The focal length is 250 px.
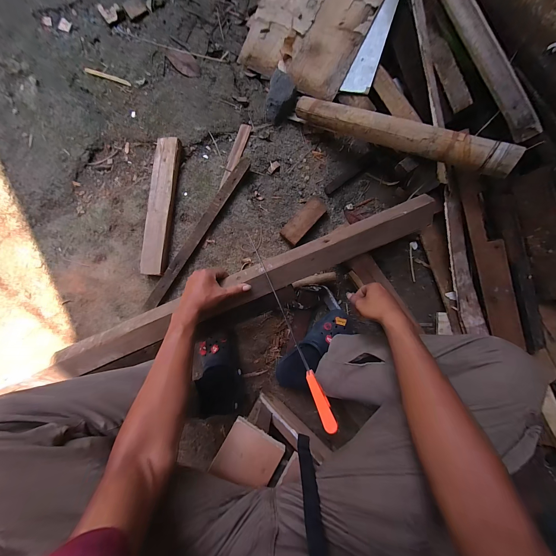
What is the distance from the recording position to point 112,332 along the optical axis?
0.538 m

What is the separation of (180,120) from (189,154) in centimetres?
11.0

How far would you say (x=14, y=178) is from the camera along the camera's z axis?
0.731 m

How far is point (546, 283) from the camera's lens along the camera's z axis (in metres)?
0.615

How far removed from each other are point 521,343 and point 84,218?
1.233 meters

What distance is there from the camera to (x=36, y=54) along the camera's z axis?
761mm

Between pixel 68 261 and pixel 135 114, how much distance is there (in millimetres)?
487

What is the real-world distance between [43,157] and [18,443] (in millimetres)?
840

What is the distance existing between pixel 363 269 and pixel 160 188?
616mm

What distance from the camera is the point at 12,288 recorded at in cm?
71.7

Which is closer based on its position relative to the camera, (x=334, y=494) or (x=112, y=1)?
(x=334, y=494)

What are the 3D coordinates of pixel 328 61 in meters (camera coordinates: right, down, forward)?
(0.142, -0.613, 0.700)

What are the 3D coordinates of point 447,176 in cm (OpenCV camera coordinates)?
(42.8, -25.7, 62.5)

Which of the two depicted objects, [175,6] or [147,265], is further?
[175,6]

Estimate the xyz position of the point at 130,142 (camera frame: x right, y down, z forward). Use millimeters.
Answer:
(-457, -420, 764)

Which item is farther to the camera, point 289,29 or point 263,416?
point 289,29

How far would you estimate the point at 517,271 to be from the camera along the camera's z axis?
603 millimetres

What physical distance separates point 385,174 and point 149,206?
2.265ft

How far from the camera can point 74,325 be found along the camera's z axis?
2.329 ft

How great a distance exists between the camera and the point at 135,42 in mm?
765

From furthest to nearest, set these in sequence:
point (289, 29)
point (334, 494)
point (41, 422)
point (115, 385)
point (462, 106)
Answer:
point (289, 29) > point (462, 106) > point (115, 385) > point (334, 494) > point (41, 422)

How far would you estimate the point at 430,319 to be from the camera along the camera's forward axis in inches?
28.45

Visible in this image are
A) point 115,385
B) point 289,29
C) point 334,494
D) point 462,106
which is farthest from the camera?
point 289,29
